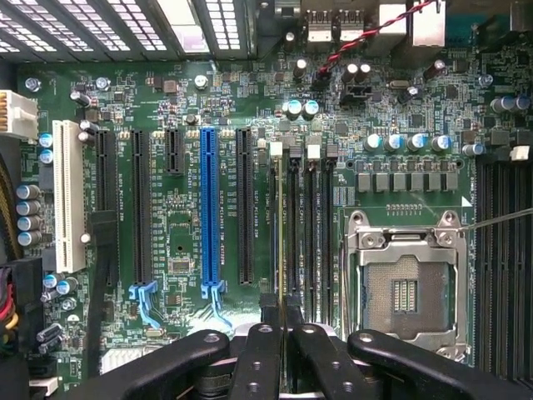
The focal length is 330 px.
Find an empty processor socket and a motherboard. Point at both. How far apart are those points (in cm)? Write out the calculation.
Empty processor socket: pixel (405, 287), depth ~ 19.7 cm
Motherboard: pixel (183, 224), depth ~ 19.7 cm
Gap in the image plane ~ 13.9 cm
Depth gap = 19.7 - 19.7 = 0.0 cm
Distance = sqrt(gap in the image plane**2 + depth gap**2) = sqrt(13.9**2 + 0.0**2) = 13.9 cm
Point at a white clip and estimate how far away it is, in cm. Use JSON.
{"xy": [276, 150], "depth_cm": 17.8}
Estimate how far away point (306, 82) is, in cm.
19.6
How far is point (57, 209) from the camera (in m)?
0.18
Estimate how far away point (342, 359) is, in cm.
8.8
